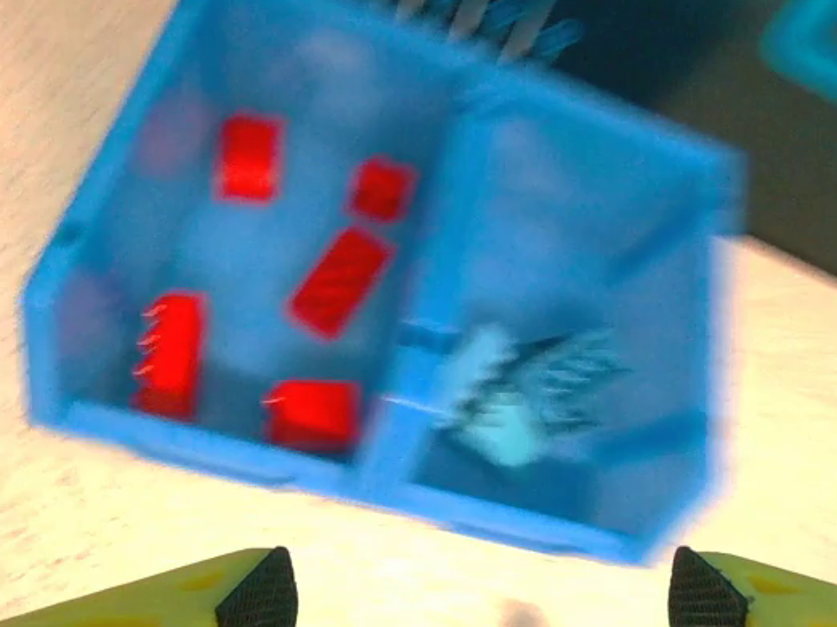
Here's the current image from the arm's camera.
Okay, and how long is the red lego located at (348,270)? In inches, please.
approximately 2.5 in
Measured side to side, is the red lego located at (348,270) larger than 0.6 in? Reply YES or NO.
YES
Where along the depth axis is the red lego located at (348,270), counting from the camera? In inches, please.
approximately 14.3 in
